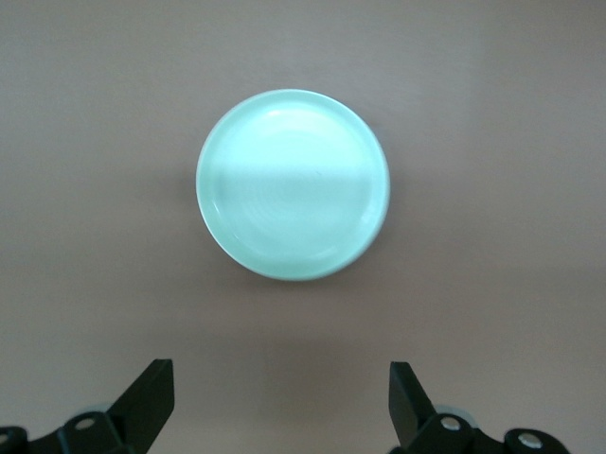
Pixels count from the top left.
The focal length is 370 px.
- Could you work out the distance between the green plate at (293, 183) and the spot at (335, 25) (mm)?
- About 152 millimeters.
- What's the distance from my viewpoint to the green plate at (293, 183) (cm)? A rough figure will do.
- It's about 37 centimeters away.
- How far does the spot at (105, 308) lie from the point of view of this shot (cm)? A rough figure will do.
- That's 41 centimeters.
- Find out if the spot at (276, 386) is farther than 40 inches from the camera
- No
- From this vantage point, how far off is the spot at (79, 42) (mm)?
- Somewhere near 338 millimeters.
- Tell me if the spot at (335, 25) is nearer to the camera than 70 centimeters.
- Yes
